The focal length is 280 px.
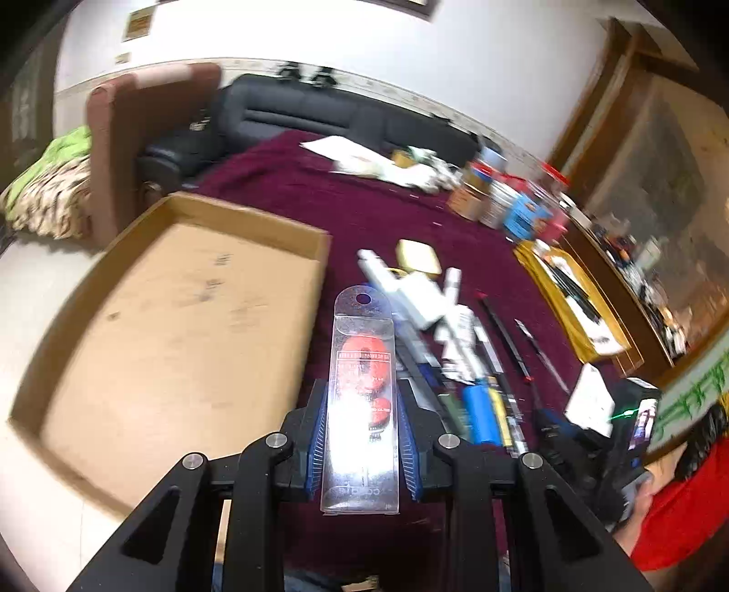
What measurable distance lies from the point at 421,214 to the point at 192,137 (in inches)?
50.95

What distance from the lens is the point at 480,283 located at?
0.43 metres

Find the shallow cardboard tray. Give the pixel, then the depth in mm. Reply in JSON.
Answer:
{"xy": [182, 319], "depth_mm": 206}

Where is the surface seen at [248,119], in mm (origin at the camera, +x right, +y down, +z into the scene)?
(-625, -1088, 1199)

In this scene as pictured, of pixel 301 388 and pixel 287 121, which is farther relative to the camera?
pixel 287 121

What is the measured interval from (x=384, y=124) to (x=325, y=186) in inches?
46.87

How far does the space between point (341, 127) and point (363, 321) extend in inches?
61.36

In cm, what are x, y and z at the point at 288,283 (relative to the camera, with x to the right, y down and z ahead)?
(-7.3, -3.0, 27.7)

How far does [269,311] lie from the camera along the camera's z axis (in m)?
0.24

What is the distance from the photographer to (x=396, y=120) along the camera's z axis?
1.31 m

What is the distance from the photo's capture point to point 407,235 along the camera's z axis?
445mm

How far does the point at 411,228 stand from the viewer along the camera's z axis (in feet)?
1.53

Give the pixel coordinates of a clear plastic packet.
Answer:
[362, 387]

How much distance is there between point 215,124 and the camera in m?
1.17

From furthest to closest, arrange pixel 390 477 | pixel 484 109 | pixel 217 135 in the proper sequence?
pixel 484 109
pixel 217 135
pixel 390 477

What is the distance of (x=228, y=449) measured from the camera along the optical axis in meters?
0.16

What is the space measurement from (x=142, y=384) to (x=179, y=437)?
2.02 inches

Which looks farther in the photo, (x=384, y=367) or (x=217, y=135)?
(x=217, y=135)

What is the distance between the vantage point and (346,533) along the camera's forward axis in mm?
148
